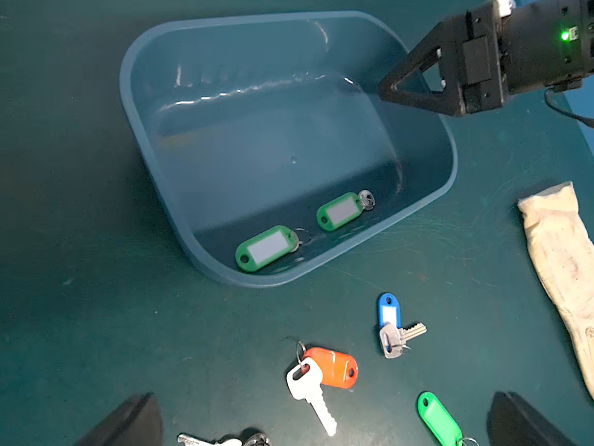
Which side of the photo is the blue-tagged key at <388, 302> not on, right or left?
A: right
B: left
B
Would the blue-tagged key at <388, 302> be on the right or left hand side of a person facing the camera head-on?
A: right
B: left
B
